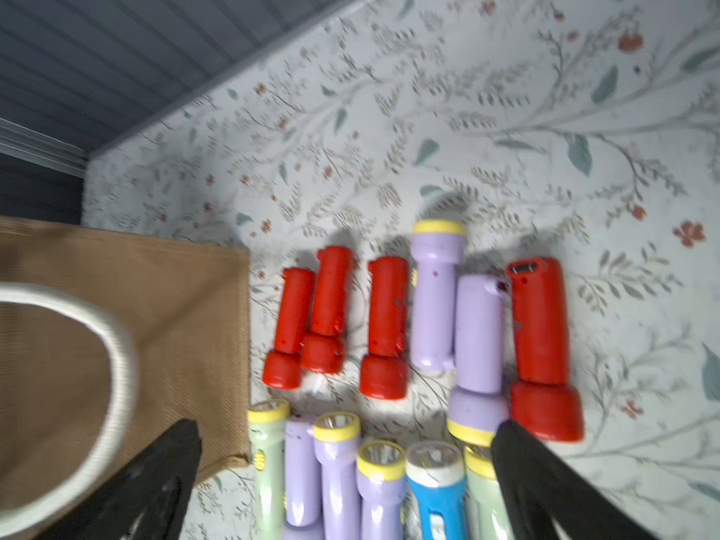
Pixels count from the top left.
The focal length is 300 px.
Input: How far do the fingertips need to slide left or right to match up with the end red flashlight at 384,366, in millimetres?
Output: 29 millimetres to the right to line up with the end red flashlight at 384,366.
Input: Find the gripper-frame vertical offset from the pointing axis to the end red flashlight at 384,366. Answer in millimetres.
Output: The TCP, moving up or down in the gripper's frame to center on the end red flashlight at 384,366, needs to go 108 millimetres down.
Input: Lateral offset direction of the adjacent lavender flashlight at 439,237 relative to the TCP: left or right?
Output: Confirmed: right.
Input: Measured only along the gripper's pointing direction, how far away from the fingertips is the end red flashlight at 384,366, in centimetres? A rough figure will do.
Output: It's 14 centimetres.
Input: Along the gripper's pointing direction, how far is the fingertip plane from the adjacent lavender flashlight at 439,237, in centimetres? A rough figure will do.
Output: 18 centimetres in the pointing direction.
